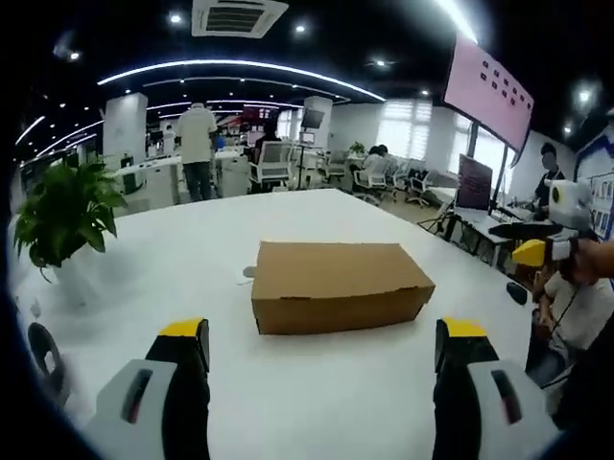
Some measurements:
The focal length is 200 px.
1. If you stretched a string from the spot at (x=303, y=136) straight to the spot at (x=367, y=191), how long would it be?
1.65 m.
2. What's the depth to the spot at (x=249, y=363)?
0.24 m.
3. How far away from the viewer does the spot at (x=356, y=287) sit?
0.29 m.
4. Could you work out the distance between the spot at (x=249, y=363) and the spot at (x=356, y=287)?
0.20 m.
